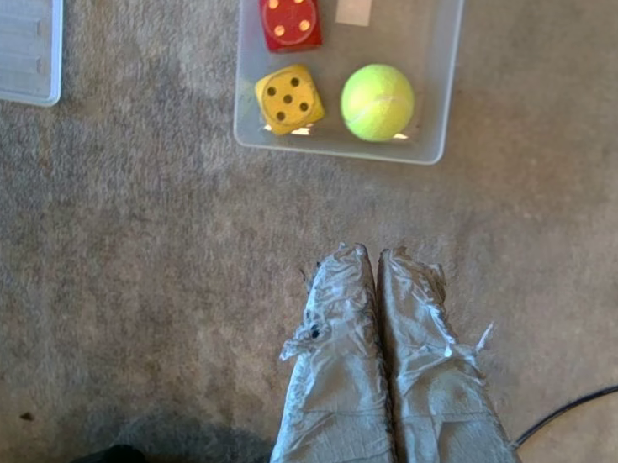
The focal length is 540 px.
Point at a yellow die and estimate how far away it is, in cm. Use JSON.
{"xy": [288, 99], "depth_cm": 48.3}
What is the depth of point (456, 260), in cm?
57.5
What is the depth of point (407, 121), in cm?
48.9
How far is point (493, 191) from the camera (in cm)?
55.4
